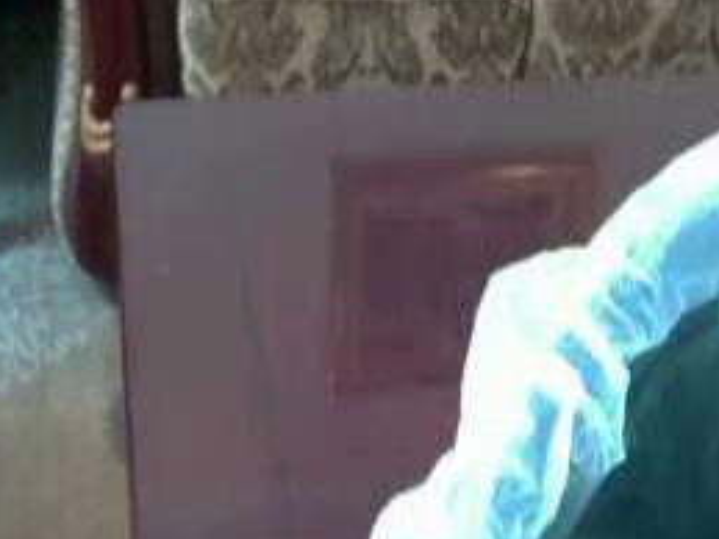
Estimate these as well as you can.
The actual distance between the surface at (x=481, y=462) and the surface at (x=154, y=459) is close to 49.6 cm.
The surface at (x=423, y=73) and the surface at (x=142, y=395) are 80.2 cm apart.
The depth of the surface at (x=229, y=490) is 60.7 cm.
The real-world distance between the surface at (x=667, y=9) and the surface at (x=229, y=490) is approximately 105.4 cm.
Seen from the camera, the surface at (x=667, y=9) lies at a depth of 140.4 cm.
